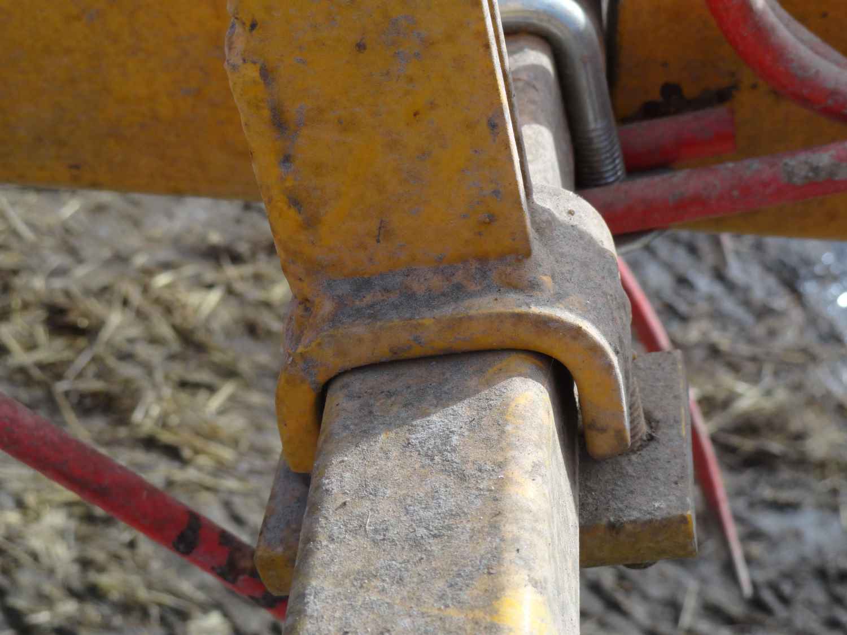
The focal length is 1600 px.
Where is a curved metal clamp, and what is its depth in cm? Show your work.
Position in the image: (477, 319)
Edge pixels: (289, 352), (627, 301)
Apparent span = √((627 - 289)² + (352 - 301)²) = 342 px
True span ≈ 7.5 cm
Distance = focal length · true span / apparent span = 1600 · 7.5 / 342 = 35.1 cm
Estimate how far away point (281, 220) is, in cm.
34.8
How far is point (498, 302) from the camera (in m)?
0.345
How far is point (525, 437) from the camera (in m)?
0.325
